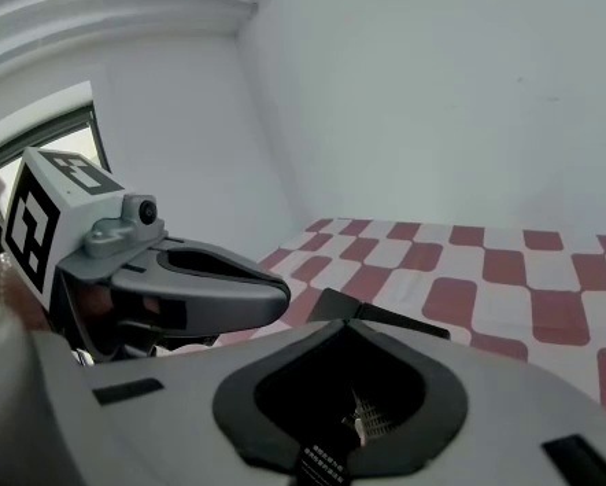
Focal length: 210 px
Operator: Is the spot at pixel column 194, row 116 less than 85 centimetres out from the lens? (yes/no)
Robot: No.
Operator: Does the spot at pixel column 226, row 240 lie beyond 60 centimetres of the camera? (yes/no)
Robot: Yes.
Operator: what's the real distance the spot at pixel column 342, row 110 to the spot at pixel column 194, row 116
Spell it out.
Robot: Ninety-five centimetres.
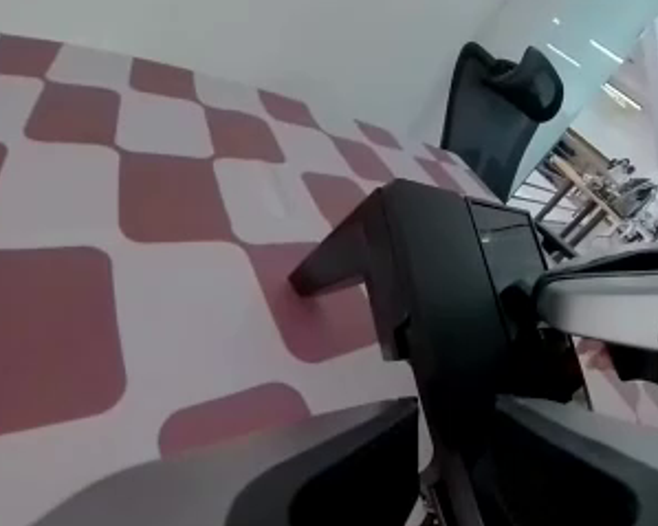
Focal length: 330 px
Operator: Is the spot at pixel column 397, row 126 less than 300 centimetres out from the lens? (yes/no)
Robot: Yes.
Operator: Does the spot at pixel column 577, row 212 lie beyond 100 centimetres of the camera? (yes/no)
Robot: Yes.
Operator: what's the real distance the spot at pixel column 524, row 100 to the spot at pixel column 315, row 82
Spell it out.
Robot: Sixty-six centimetres.
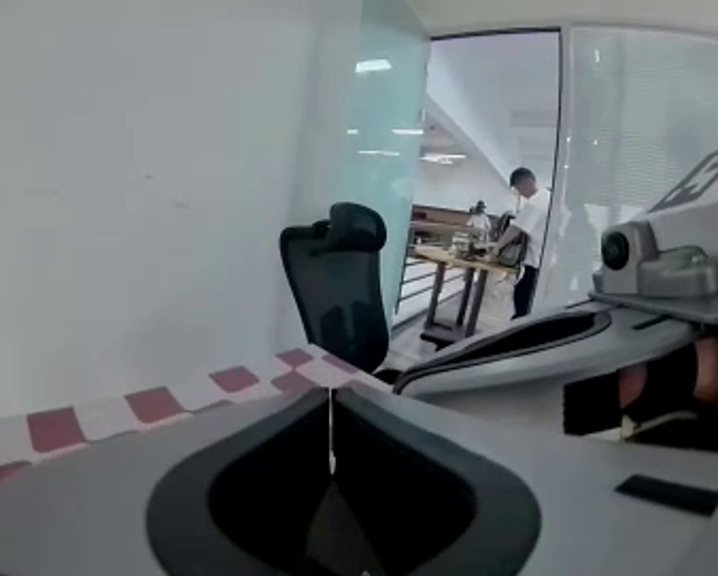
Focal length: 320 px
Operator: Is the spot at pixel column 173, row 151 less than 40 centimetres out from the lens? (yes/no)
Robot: No.
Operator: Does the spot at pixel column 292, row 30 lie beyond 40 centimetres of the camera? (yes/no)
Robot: Yes.
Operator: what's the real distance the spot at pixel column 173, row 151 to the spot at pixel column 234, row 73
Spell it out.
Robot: Thirty-six centimetres.
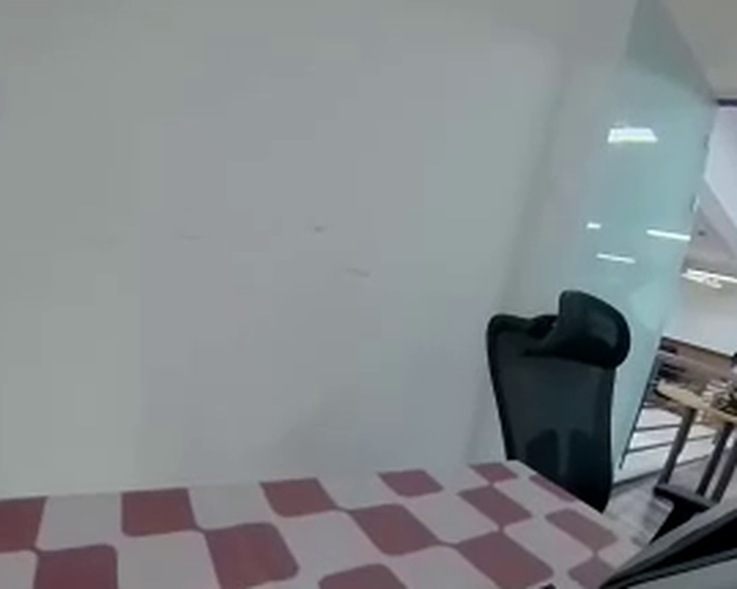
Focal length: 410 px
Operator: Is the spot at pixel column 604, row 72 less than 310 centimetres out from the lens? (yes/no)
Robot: Yes.
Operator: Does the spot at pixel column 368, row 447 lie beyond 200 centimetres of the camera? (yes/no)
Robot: No.
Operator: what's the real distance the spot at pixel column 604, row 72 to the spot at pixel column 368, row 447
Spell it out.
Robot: One hundred fifty-one centimetres.
